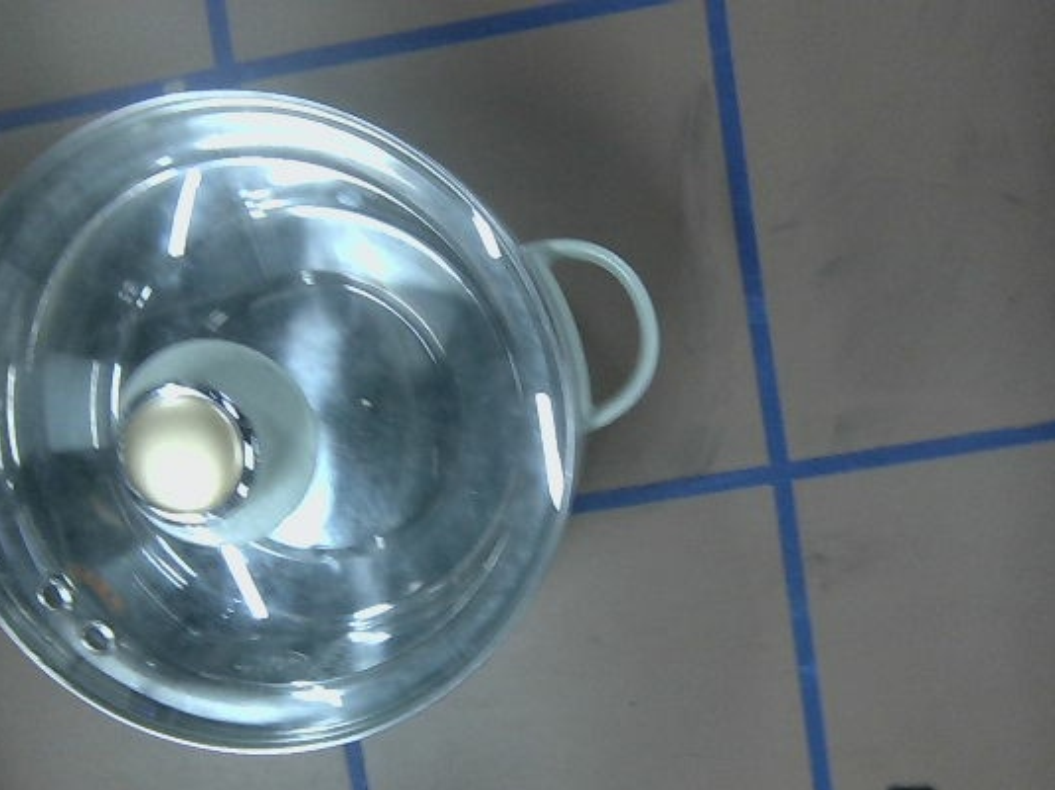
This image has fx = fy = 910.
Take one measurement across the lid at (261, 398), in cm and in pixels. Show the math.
Physical span ≈ 24.1 cm
Edges: (59, 677), (432, 164)
Apparent span = √((432 - 59)² + (677 - 164)²) = 634 px
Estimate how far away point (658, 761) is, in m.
0.483
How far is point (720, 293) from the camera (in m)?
0.454
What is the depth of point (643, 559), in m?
0.471
